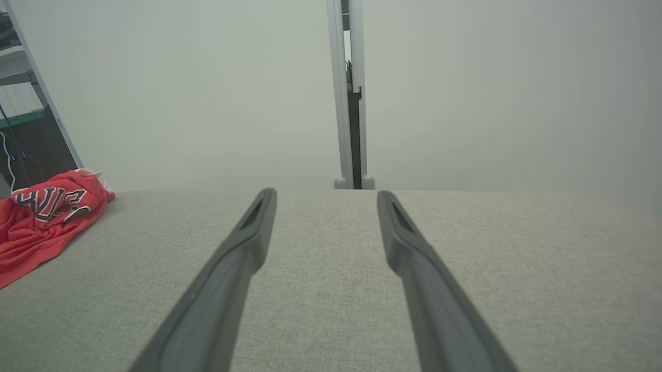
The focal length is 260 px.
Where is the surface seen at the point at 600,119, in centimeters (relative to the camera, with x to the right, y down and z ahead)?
(65.9, -15.6, 58.5)

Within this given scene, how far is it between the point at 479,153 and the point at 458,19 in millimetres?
332

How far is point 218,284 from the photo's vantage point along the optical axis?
0.213 feet

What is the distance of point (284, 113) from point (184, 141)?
0.358 metres

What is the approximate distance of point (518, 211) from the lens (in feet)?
1.100

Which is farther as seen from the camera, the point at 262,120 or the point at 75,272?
the point at 262,120

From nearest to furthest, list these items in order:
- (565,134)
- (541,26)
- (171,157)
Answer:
1. (541,26)
2. (565,134)
3. (171,157)

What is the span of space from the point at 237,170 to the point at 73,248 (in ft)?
1.650

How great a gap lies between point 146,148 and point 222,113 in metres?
0.330

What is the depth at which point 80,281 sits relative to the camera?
282 mm

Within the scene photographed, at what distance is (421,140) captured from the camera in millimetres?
695

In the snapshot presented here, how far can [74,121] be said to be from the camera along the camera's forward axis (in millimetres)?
852

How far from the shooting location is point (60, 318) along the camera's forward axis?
0.238 meters

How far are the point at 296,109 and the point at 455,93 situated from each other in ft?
1.367

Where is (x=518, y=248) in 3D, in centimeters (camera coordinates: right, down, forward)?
(20.2, 7.0, 26.5)

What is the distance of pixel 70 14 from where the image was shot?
693 millimetres

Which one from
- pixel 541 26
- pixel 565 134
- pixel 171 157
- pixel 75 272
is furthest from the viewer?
pixel 171 157

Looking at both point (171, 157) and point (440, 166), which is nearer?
point (440, 166)

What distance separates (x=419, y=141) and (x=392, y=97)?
0.468 ft

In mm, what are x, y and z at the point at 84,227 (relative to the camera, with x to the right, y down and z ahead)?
(-392, 70, 388)

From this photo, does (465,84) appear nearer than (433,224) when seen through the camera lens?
No

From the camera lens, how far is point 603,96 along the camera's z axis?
0.564 m

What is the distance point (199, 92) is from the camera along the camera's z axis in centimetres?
73.5
